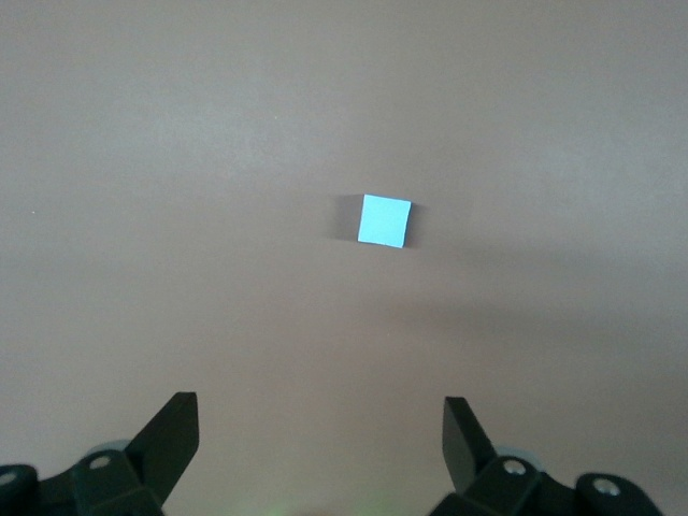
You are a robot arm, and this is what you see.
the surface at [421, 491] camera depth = 66.2 cm
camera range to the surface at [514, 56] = 55.0 cm
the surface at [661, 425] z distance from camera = 62.6 cm
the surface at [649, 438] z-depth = 63.0 cm
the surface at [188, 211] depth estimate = 60.3 cm
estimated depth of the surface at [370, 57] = 55.7 cm
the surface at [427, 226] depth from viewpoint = 59.2 cm
